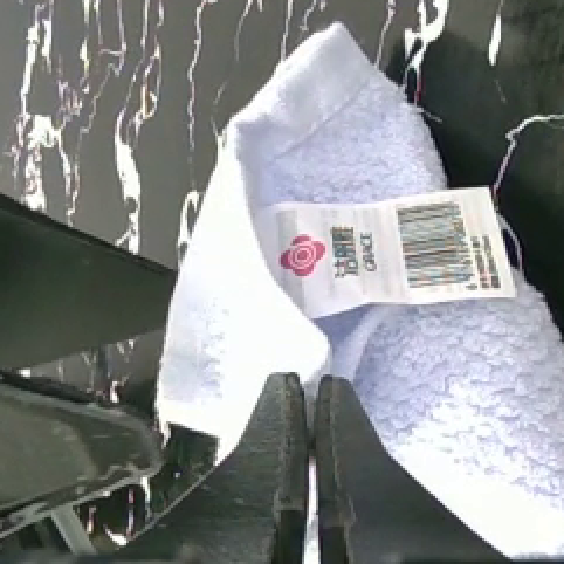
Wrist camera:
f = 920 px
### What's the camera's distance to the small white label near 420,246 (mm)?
182 millimetres

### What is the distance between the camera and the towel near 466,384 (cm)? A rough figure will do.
17 centimetres

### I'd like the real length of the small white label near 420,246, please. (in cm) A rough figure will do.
5 centimetres

